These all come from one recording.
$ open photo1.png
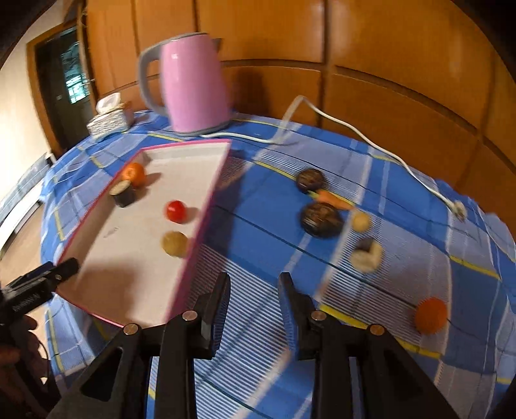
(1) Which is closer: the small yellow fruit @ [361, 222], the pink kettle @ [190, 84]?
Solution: the small yellow fruit
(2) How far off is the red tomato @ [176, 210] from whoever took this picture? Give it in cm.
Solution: ~21.1 centimeters
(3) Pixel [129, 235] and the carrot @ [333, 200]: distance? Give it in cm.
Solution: ~26.3 centimeters
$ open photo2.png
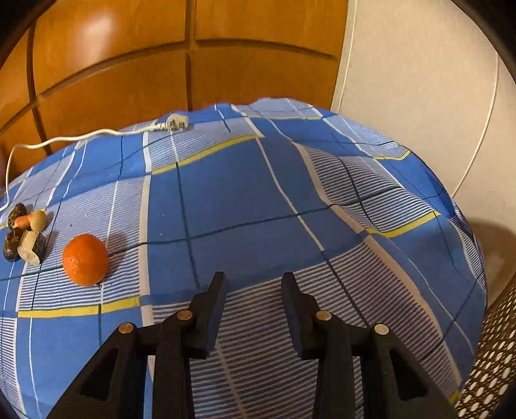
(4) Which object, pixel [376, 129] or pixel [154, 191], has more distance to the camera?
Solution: pixel [376, 129]
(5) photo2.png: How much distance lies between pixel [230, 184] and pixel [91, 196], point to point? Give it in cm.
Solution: ~17.1 centimeters
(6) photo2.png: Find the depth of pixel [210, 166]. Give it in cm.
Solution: ~20.6 centimeters
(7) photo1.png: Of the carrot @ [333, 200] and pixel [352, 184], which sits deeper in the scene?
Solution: pixel [352, 184]
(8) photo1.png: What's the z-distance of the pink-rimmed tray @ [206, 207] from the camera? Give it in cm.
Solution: ~20.3 centimeters
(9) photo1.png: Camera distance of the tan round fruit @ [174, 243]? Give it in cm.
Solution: ~18.3 centimeters
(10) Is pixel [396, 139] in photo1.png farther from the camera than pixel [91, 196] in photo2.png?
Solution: yes
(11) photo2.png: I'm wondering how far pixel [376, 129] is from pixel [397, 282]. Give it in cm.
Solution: ~43.4 centimeters
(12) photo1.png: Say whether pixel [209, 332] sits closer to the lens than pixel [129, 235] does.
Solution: yes
